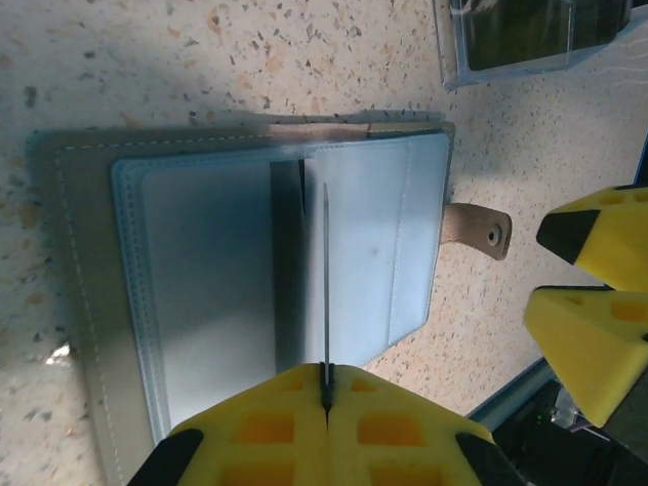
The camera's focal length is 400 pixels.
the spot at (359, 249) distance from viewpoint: 0.151m
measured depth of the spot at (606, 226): 0.171m
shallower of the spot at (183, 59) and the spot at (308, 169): the spot at (183, 59)
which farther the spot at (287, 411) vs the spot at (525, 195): the spot at (525, 195)
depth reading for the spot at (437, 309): 0.228m
